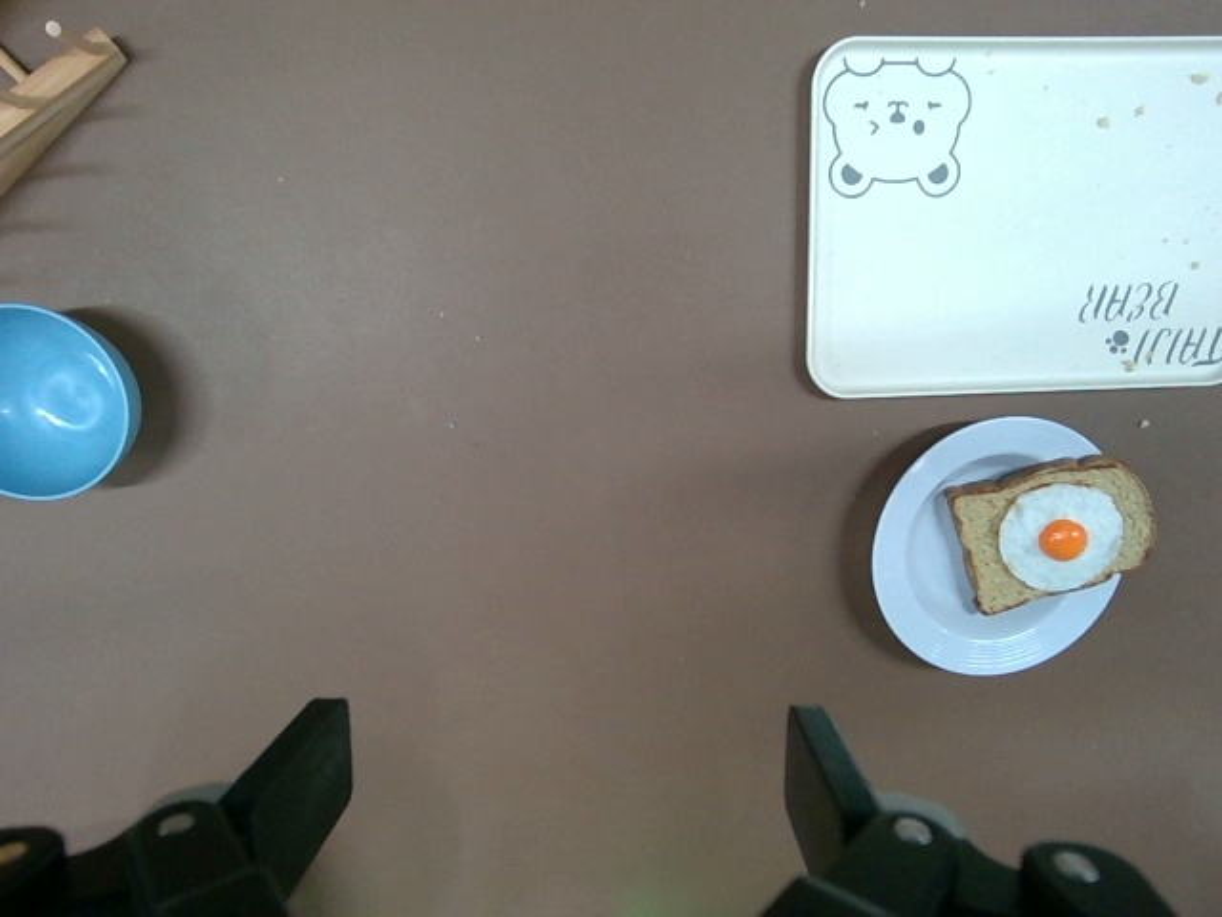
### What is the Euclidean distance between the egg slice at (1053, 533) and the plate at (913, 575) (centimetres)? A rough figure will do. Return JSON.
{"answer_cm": 11}

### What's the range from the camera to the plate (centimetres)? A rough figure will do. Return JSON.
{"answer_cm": 61}

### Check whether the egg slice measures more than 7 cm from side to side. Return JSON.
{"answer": true}

